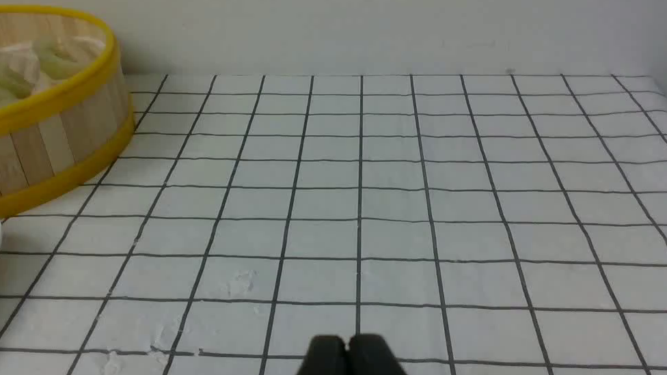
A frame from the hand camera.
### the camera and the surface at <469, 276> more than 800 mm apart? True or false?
false

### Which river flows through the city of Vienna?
The Danube

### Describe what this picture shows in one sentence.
A round basket holding pale green food sits on a white surface with a grid of dark lines, with the dark tips of a gripper at the bottom edge.

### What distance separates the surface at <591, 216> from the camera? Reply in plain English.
Its depth is about 397 mm.

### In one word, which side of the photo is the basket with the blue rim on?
Left, though the basket's rim is yellow, not blue.

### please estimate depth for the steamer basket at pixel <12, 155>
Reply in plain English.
381 mm from the camera.

